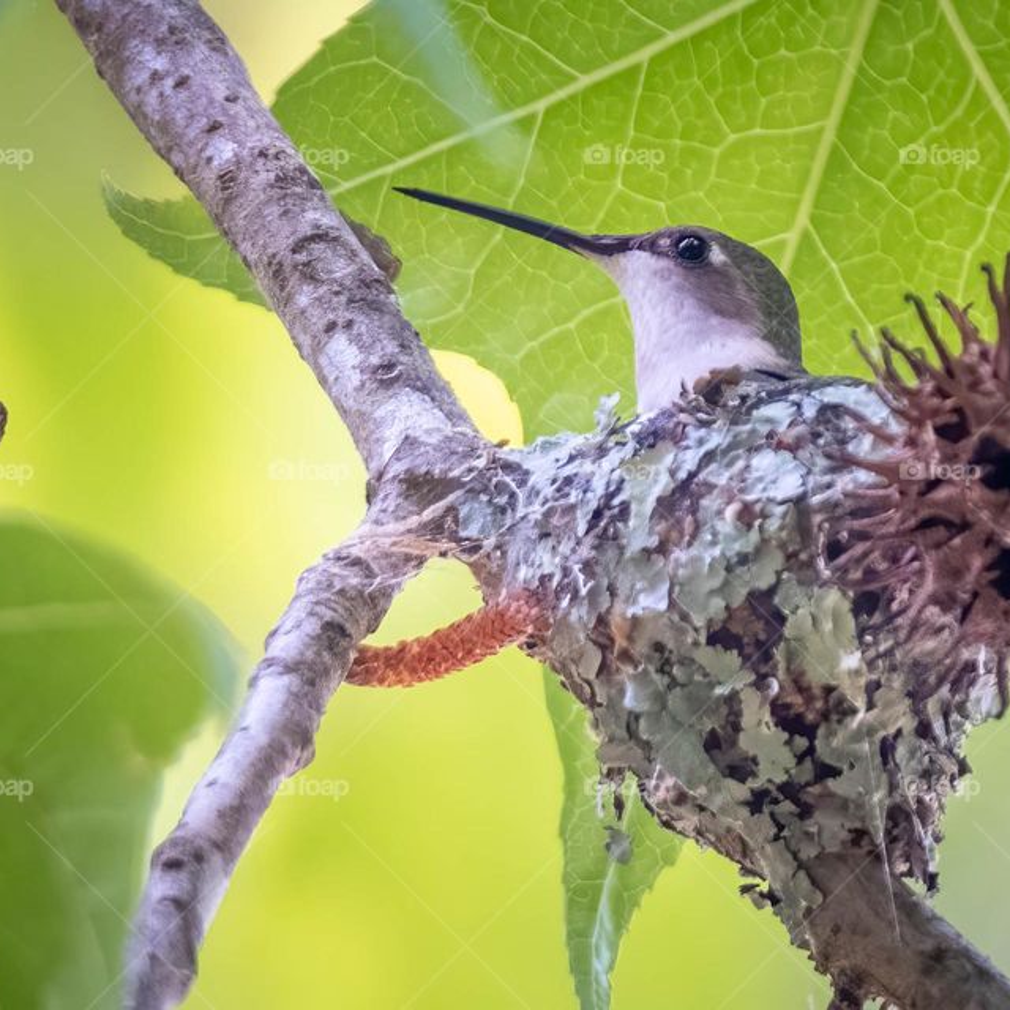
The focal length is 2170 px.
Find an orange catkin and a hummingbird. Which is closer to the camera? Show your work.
Orange catkin: at (447, 646), depth: about 15.1 cm
Hummingbird: at (680, 302), depth: about 18.8 cm
Comparison: 15.1 < 18.8
Closer to the camera: orange catkin
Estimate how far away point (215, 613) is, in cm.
21.7
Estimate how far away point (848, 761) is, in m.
0.153
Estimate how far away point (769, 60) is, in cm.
18.4
